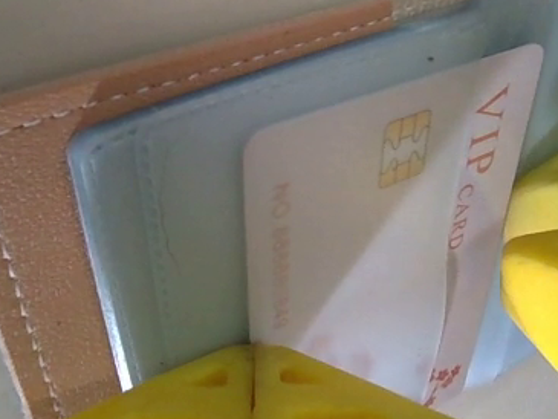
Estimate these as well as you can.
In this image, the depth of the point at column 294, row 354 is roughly 4 in.
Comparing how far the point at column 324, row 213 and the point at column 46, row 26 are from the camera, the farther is the point at column 324, row 213.
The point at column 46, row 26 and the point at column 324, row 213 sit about 2 in from each other.
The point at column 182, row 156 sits 3 in from the camera.
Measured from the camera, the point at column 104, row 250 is 3 in away.
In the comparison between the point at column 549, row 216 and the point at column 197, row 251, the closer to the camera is the point at column 197, row 251.
